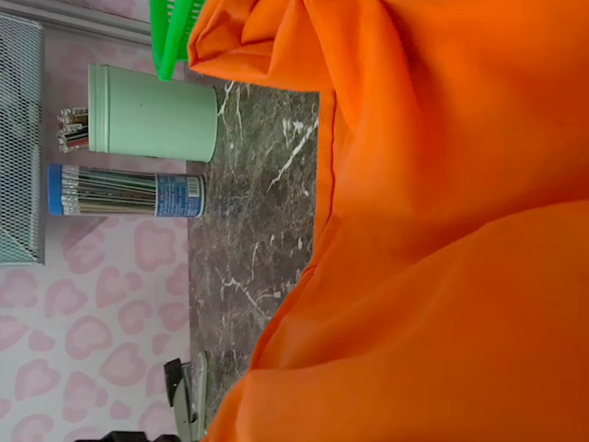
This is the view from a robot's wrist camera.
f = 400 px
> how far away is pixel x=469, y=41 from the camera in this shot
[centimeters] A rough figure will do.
About 13 cm
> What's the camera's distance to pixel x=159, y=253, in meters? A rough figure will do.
About 0.81 m
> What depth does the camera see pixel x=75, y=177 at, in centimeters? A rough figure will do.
About 58 cm
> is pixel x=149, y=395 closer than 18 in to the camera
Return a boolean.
False
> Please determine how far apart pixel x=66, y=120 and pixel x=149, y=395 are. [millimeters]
About 493 mm
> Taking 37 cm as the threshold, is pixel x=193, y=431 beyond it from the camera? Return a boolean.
True
